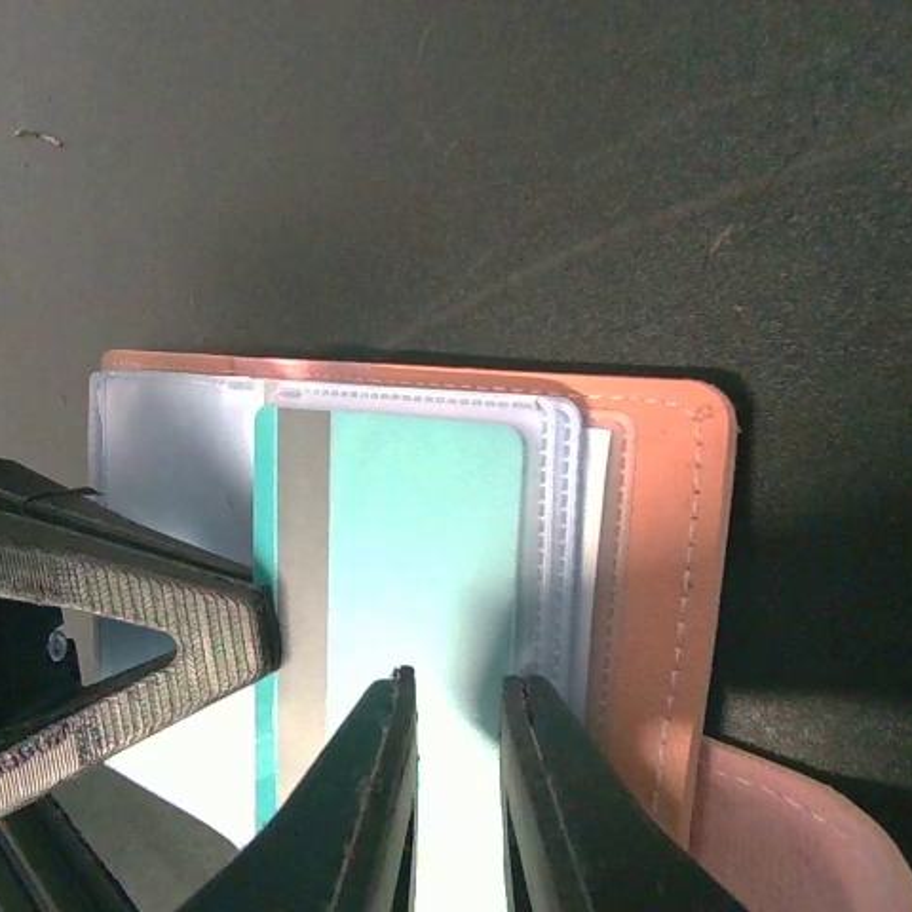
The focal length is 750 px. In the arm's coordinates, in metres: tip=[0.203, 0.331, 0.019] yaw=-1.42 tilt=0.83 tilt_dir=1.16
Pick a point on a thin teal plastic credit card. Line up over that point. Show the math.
Thin teal plastic credit card: pixel (415, 494)
Where the gripper would land: (492, 703)
Offset right in the image ≈ -0.013 m
Offset up in the image ≈ 0.028 m
Image right, in the arm's axes = (cos(yaw), sin(yaw)) = (cos(-1.42), sin(-1.42)) = (0.150, -0.989)
Image up, in the arm's axes = (-sin(yaw), cos(yaw)) = (0.989, 0.150)
Move = offset right * image right + offset up * image up = -0.013 * (0.150, -0.989) + 0.028 * (0.989, 0.150) = (0.026, 0.017) m
Goal = tip + move = (0.203, 0.331) + (0.026, 0.017) = (0.229, 0.348) m
Distance to move = sqrt(0.026^2 + 0.017^2) = 0.031 m
Lined up to begin with (within 0.02 m)? 0.031 >= 0.02, so no
